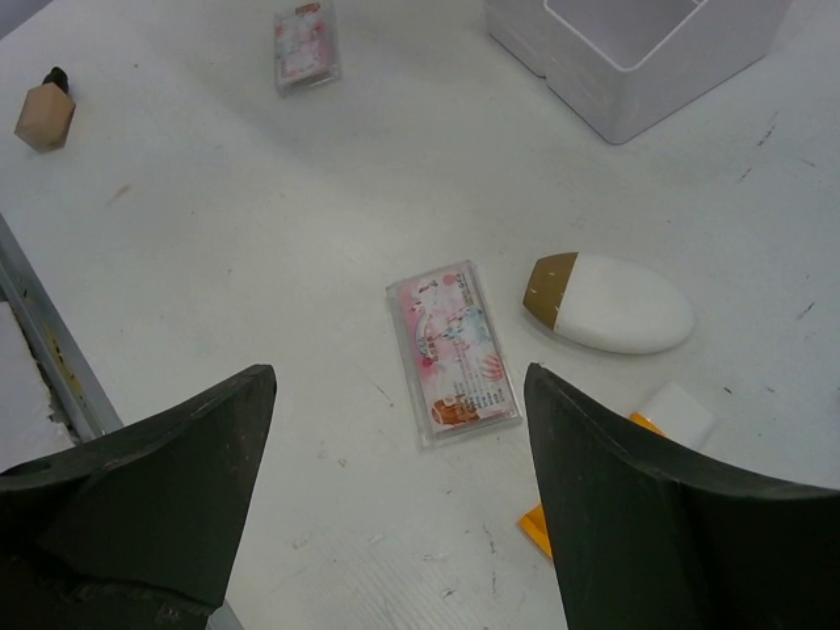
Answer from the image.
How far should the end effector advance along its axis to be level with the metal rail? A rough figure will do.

183 millimeters

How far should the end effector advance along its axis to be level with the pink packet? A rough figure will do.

112 millimeters

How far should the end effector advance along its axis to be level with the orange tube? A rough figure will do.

8 millimeters

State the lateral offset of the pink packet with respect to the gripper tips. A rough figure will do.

27 millimeters to the right

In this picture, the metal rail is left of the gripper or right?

left

